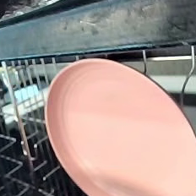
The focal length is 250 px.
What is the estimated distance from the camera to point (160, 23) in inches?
4.24

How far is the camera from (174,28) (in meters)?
0.105

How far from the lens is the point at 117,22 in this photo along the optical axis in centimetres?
11.7

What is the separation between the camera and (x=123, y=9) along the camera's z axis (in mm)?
112

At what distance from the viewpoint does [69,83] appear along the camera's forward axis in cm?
30.2

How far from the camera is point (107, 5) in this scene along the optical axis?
0.115 metres
